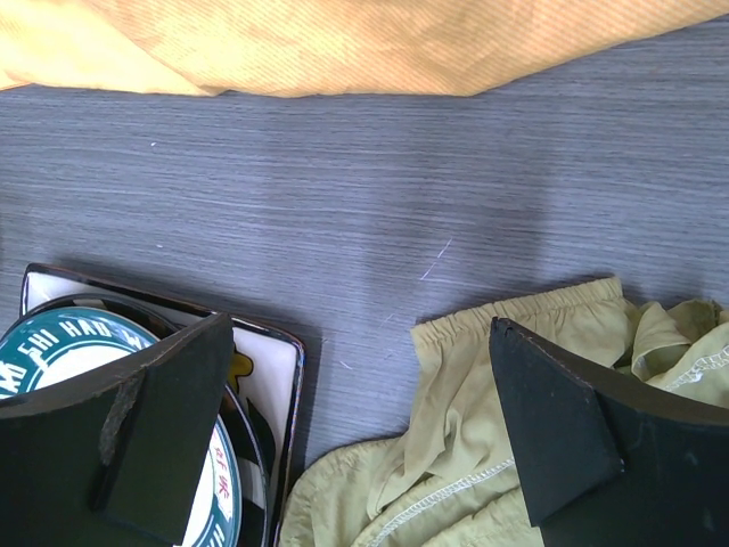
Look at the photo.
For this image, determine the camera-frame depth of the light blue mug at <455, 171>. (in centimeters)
Not in frame.
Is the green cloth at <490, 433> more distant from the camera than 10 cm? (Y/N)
Y.
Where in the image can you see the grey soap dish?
No grey soap dish in this image.
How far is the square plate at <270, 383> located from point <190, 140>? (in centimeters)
15.4 cm.
